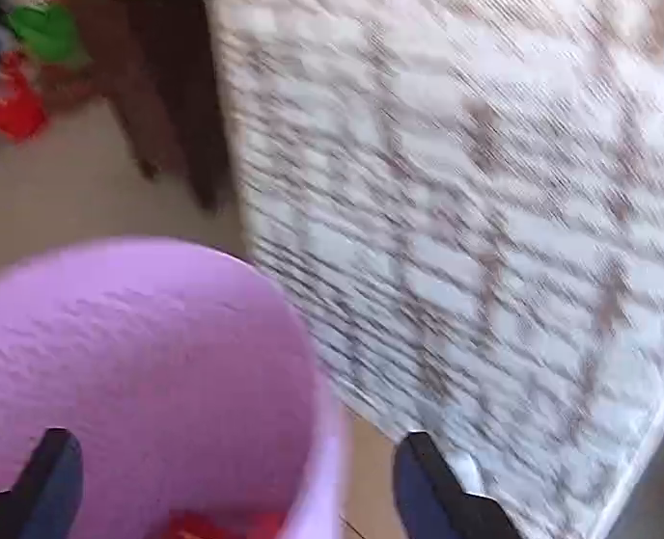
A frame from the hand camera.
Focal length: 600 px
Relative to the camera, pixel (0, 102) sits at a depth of 2290mm.
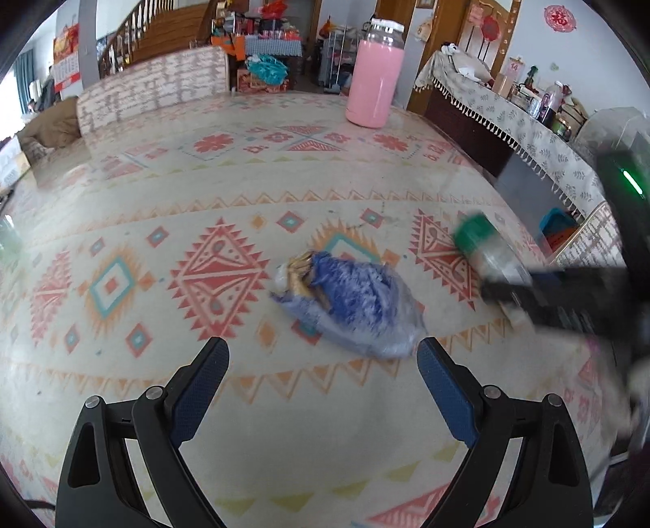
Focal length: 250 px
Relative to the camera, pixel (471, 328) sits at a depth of 162mm.
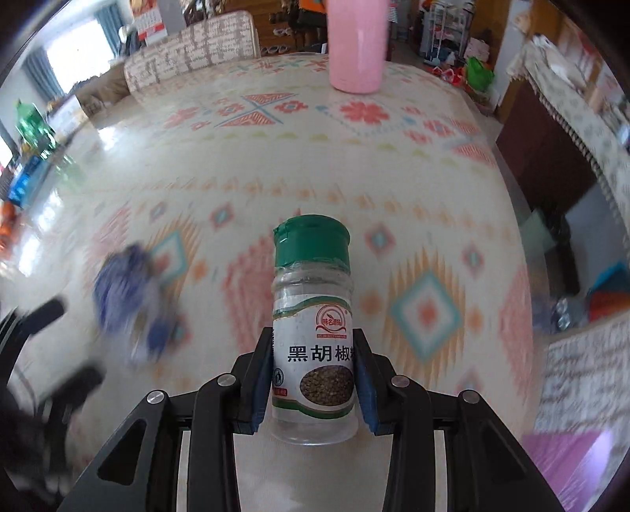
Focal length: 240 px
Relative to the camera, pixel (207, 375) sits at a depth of 126mm.
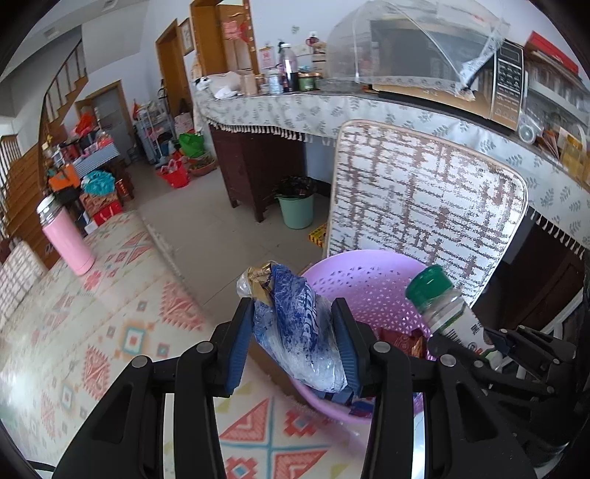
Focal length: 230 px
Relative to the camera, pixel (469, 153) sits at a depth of 284mm.
